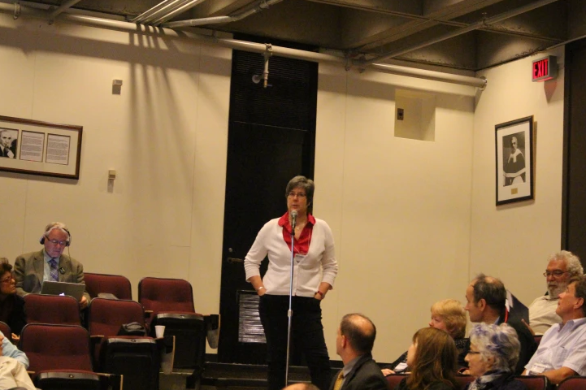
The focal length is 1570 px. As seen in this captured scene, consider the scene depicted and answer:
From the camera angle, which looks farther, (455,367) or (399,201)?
(399,201)

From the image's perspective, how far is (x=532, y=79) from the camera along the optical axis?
578 inches

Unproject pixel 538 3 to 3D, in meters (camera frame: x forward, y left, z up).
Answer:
(12.15, -1.90, 1.48)

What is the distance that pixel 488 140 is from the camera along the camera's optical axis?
1591 centimetres

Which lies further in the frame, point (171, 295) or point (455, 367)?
point (171, 295)

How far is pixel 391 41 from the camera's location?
1543 centimetres

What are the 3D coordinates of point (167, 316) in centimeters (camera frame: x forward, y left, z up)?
(1145, 92, -89)

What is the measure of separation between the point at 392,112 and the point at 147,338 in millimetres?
6160

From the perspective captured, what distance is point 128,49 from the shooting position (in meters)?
14.1

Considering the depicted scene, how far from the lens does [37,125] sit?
13.4 meters

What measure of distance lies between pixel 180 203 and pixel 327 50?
8.04 ft

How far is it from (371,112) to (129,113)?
281 cm

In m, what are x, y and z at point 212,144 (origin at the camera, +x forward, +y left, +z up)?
(14.49, 0.74, 0.47)

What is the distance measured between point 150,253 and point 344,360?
7009 mm

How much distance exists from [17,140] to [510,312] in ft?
18.3

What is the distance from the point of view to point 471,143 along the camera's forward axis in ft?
53.6

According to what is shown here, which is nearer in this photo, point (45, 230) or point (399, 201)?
point (45, 230)

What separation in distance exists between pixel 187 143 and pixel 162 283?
1964 millimetres

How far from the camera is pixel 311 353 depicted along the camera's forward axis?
910cm

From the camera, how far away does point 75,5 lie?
13.9m

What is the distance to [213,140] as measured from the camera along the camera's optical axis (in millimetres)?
14507

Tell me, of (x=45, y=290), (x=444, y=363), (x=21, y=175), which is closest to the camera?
(x=444, y=363)

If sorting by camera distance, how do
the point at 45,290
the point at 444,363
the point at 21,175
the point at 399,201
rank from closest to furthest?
the point at 444,363
the point at 45,290
the point at 21,175
the point at 399,201
